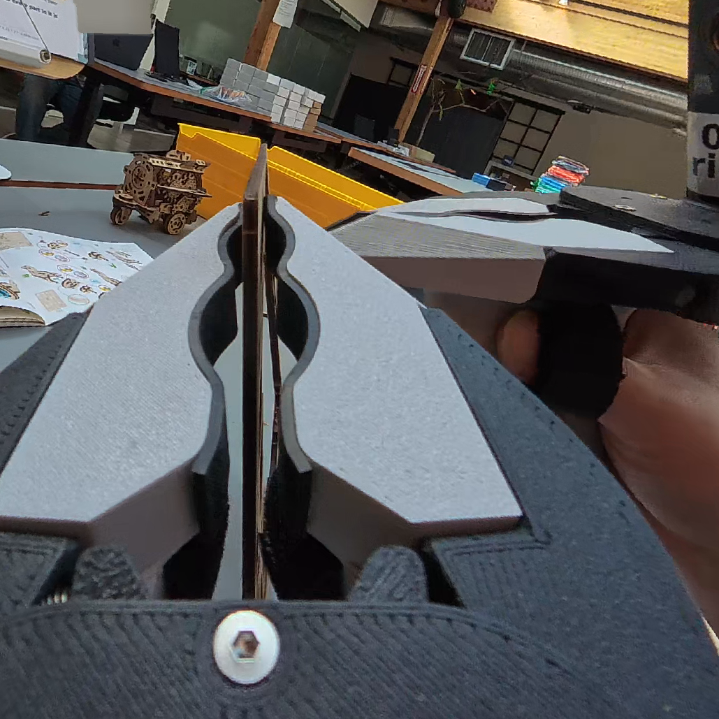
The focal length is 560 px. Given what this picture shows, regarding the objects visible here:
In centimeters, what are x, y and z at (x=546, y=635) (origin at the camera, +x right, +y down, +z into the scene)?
(1.7, 2.5, 6.4)

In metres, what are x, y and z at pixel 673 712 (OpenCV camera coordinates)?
(0.026, 0.029, 0.061)

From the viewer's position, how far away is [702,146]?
21.1 cm

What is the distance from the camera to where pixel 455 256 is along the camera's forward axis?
149 mm

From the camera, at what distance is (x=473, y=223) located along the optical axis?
0.527 feet

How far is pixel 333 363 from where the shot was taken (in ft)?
0.286

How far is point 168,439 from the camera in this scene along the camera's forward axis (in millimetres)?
74

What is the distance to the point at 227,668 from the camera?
2.17 inches

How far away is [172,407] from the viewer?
0.254 ft

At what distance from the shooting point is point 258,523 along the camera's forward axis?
15.5 centimetres

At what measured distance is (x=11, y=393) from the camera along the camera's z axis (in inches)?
2.97
